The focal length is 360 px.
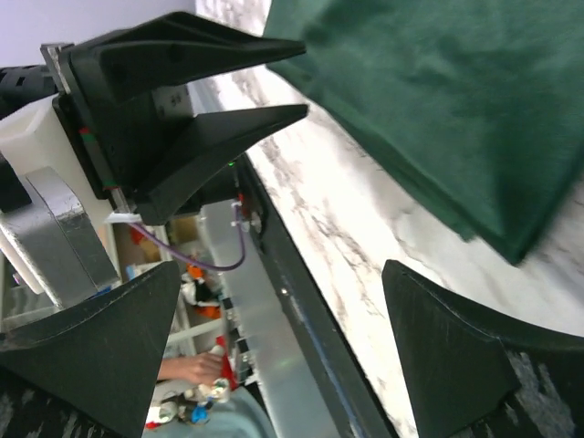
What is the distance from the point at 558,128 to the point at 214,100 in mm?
533

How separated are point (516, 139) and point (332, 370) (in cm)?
32.2

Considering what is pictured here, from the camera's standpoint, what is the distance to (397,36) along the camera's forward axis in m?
0.180

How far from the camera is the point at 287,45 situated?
199 millimetres

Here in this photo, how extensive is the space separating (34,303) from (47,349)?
252.8cm

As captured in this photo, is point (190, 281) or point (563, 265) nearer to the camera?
point (563, 265)

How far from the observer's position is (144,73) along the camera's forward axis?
0.503 ft

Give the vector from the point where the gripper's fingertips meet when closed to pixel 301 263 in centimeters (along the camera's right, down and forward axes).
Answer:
(1.4, 2.7, 24.8)

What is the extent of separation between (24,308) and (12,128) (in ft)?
8.059

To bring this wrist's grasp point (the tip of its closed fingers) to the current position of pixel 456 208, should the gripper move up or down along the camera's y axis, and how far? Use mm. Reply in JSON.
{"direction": "up", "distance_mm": 26}

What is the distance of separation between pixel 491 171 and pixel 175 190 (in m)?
0.149

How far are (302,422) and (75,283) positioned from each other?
531mm

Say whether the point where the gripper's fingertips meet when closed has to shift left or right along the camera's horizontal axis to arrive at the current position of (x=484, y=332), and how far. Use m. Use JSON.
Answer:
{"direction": "right", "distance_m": 0.046}

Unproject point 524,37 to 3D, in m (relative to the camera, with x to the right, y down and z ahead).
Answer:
(0.082, -0.066, 0.127)

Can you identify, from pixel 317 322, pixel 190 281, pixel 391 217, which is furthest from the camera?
pixel 190 281

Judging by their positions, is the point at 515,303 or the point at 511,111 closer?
the point at 511,111

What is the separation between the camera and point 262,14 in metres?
0.328

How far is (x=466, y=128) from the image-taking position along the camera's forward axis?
0.156 meters

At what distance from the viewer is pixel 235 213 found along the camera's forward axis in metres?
0.618

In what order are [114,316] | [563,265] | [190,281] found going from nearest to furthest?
[114,316], [563,265], [190,281]

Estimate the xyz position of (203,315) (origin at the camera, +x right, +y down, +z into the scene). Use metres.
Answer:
(-0.559, 0.582, 2.207)

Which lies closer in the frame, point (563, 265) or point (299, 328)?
point (563, 265)

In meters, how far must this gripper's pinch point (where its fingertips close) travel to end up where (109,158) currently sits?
0.090

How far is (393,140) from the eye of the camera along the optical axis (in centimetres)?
20.0

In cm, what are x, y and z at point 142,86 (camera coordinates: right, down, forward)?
(-6.6, -5.8, 15.4)

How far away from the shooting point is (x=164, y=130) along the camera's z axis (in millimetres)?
204

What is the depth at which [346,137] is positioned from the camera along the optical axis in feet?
0.823
